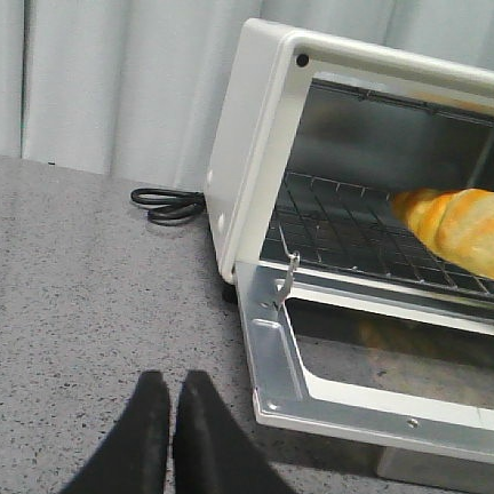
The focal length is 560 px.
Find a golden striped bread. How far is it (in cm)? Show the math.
Position in the image: (471, 228)
Endpoints: (460, 265), (488, 191)
Apparent span = √((488 - 460)² + (265 - 191)²) = 79 px
Real span ≈ 5.7 cm
Depth = focal length × real span / apparent span = 560 × 5.7 / 79 = 40.4 cm
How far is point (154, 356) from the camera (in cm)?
36.2
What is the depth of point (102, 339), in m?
0.367
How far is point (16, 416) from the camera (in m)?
0.291
